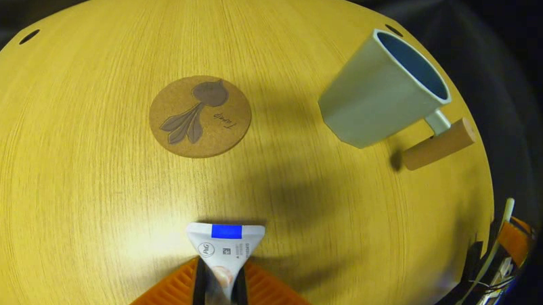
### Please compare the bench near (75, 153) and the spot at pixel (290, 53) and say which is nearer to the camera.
the bench near (75, 153)

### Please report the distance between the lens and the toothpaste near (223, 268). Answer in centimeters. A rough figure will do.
11 centimeters

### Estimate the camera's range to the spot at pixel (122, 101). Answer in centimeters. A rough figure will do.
16 centimeters

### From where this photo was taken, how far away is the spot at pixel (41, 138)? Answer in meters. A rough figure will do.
0.12 meters

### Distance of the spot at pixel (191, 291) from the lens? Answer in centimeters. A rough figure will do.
9 centimeters

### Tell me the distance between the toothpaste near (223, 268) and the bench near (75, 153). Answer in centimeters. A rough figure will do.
16 centimeters

